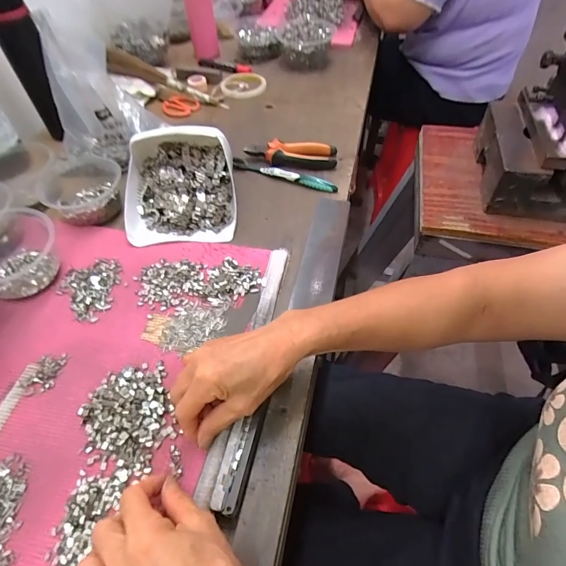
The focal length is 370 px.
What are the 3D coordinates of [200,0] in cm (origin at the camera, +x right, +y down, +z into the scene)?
(-18.7, -64.3, 84.2)

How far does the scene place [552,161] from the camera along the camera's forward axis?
1.665 feet

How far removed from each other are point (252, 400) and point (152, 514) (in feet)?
0.345

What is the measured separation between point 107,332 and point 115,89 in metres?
0.432

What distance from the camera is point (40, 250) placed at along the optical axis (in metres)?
0.487

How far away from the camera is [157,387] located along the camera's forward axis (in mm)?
372

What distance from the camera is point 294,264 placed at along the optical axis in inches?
19.23

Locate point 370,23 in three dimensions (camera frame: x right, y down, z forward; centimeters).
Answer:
(24.1, -71.7, 102.4)

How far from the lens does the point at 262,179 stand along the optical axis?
605 mm

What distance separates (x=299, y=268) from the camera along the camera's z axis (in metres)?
0.478

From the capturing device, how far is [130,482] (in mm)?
325

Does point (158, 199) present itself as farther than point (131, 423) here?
Yes

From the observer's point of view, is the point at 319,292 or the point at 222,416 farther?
the point at 319,292

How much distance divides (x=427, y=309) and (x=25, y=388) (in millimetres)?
414

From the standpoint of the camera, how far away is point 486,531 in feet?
1.195

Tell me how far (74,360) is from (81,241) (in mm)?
185

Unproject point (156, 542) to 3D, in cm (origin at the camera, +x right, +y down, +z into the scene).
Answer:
(-8.3, 17.0, 24.2)

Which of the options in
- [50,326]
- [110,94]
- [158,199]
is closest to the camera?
[50,326]

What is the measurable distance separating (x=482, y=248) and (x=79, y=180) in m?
0.664

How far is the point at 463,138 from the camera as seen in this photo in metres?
0.712

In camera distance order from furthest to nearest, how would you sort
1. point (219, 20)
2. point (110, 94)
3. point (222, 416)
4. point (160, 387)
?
point (219, 20) → point (110, 94) → point (160, 387) → point (222, 416)

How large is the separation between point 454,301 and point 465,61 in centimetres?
93.8

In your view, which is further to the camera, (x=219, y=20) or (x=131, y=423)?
(x=219, y=20)
